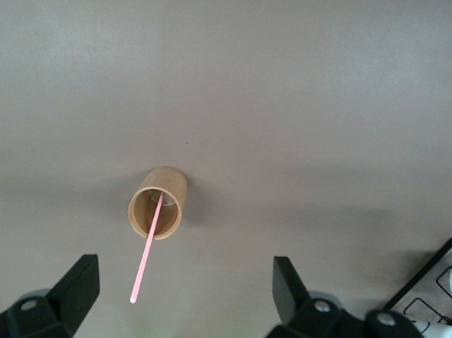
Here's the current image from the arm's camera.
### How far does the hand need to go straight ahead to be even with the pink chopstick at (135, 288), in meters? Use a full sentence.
Measured along the approach axis, the fingertips are short of the pink chopstick at (135, 288) by 0.195 meters.

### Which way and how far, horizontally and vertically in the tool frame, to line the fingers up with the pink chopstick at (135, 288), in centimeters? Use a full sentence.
Move the gripper 7.9 centimeters to the left and 13.1 centimeters down.

